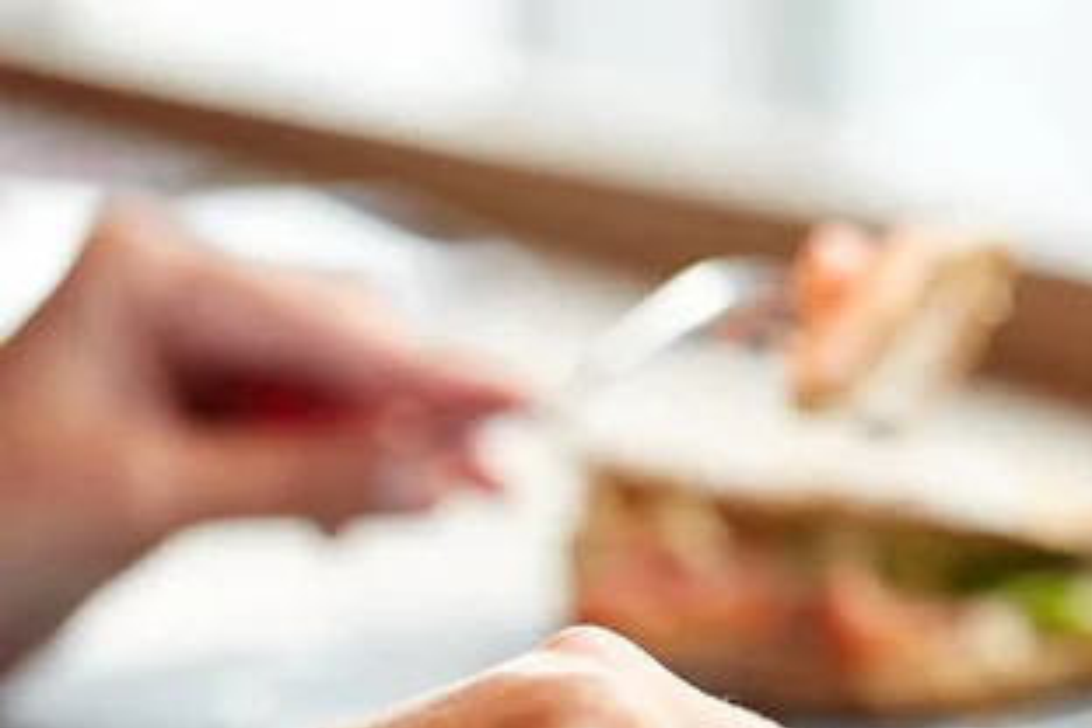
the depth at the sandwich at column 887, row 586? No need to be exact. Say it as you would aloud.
one hundred twenty-one centimetres

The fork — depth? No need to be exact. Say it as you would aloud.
one hundred twenty-eight centimetres

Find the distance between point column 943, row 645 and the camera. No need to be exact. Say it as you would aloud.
one hundred seventeen centimetres

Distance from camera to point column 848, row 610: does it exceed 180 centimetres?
no

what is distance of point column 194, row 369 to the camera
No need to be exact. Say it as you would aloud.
one hundred twenty-five centimetres

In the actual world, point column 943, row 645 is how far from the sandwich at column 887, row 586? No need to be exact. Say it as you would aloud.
four centimetres

